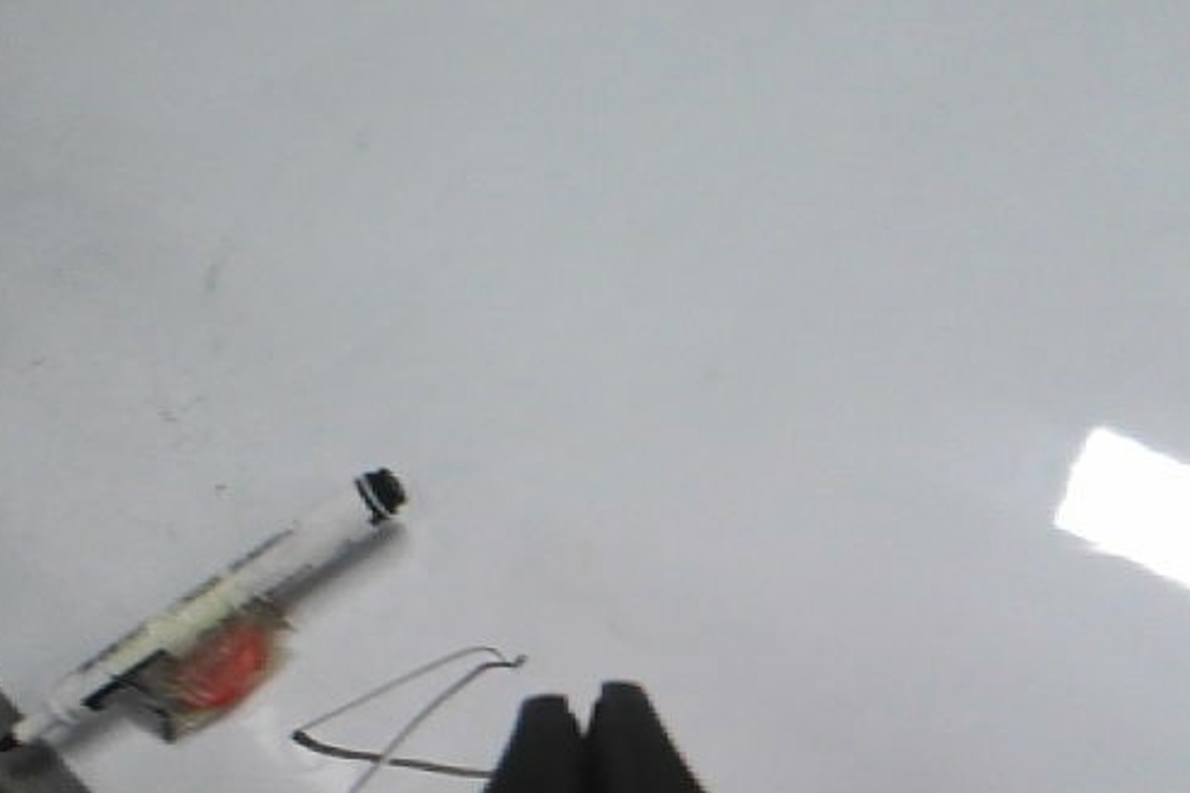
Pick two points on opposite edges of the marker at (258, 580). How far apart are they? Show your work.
True size ≈ 14.2 cm
Edges: (7, 751), (399, 485)
Apparent size = sqrt((399 - 7)^2 + (751 - 485)^2) = 474 px
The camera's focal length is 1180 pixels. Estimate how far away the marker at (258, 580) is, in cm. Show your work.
Depth = focal length * true size / apparent size = 1180 * 14.2 / 474 = 35.4 cm
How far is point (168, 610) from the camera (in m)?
0.35
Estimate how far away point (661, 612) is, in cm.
32.6
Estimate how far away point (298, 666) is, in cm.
35.4
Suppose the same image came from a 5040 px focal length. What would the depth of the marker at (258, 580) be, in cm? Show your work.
Depth = focal length * true size / apparent size = 5040 * 14.2 / 474 = 151.0 cm
